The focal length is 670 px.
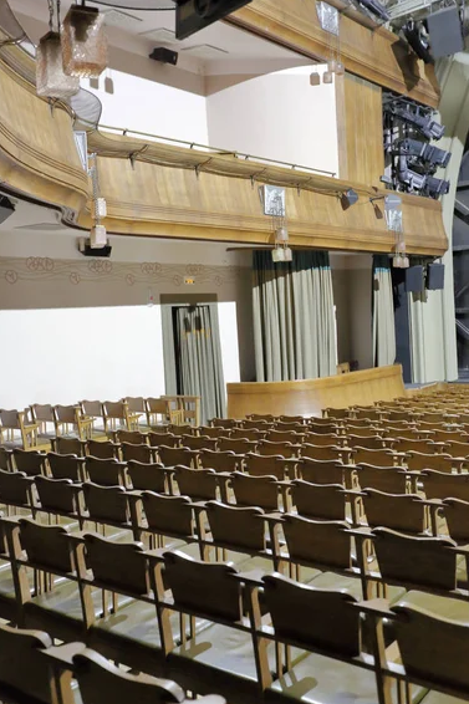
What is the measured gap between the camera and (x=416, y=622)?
6.49 feet

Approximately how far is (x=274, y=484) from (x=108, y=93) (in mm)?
8416

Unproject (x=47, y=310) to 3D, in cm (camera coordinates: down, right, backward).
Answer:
(-56, -251, -901)

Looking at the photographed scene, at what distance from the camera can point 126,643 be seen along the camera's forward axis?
108 inches

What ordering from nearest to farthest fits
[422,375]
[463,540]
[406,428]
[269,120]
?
[463,540], [406,428], [269,120], [422,375]

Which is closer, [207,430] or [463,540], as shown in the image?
[463,540]

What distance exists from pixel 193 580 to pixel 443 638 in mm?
986

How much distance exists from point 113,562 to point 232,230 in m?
7.37

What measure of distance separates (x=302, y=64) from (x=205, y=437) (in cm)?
825

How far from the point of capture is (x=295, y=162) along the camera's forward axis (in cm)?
1220

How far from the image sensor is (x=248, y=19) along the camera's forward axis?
10558 millimetres

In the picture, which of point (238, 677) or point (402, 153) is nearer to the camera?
point (238, 677)

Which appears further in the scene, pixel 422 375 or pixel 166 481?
pixel 422 375

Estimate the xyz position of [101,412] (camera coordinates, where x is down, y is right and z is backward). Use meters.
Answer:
(0.77, -1.70, -8.58)

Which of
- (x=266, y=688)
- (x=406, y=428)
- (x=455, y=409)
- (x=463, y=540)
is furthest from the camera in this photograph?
(x=455, y=409)

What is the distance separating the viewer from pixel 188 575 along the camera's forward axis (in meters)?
2.57

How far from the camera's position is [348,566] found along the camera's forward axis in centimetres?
299

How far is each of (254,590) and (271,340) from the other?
9236mm

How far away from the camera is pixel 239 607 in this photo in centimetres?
247

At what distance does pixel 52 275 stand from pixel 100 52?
21.1 ft

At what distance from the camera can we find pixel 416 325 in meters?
14.7

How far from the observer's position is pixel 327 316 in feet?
40.9

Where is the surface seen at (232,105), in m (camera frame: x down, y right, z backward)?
(-4.52, -0.05, -12.26)
